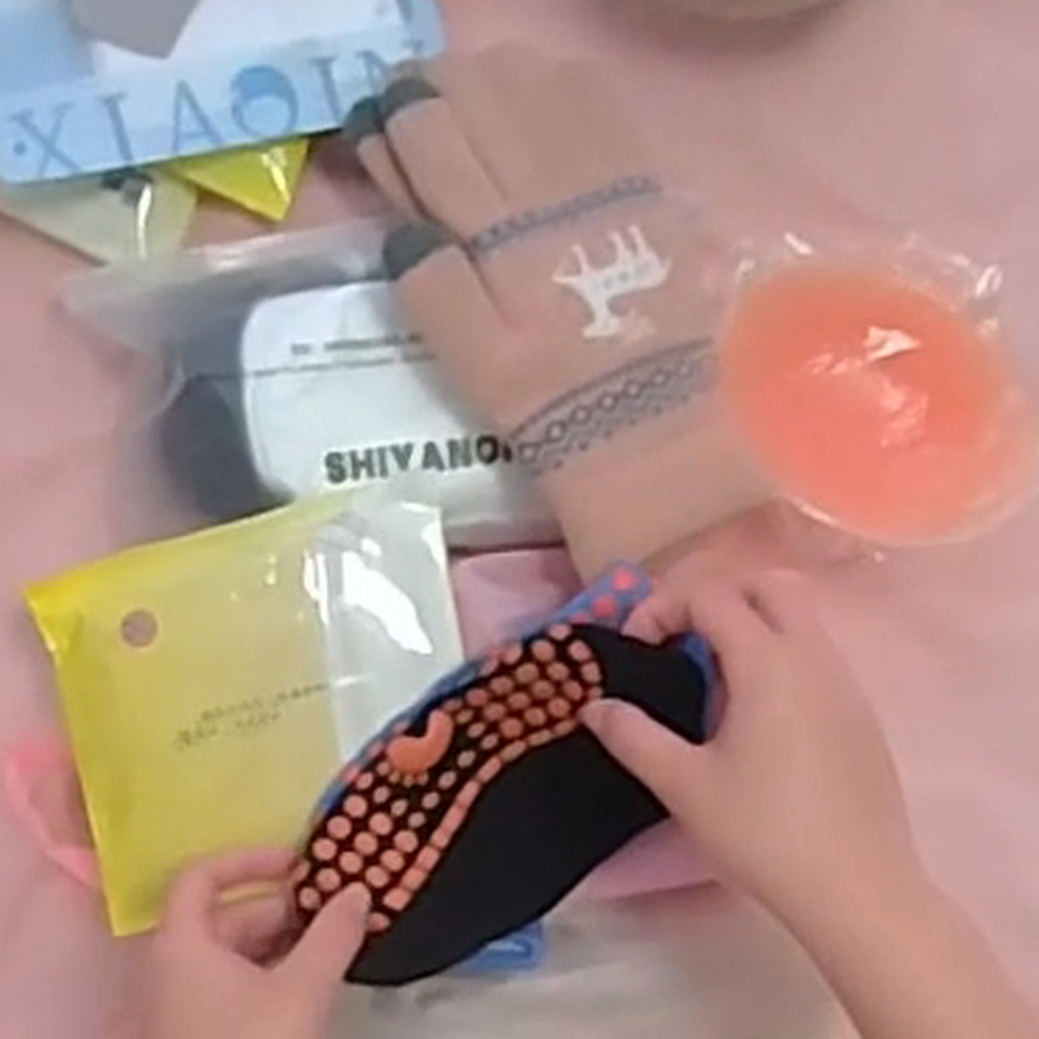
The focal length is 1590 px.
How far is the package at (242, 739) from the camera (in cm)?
56.4
